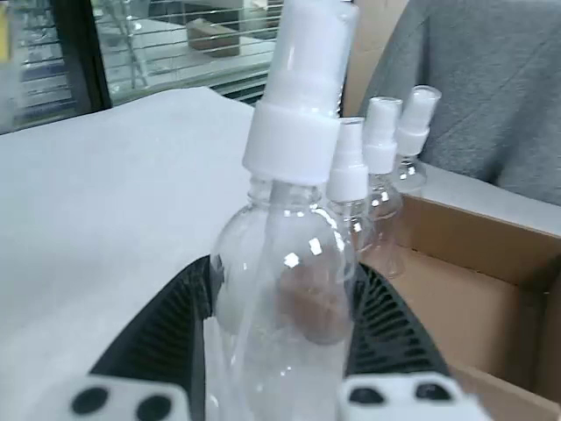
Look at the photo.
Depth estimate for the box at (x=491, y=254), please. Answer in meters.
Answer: 0.328
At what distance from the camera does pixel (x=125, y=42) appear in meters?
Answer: 0.792
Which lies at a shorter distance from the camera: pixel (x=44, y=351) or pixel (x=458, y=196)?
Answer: pixel (x=44, y=351)
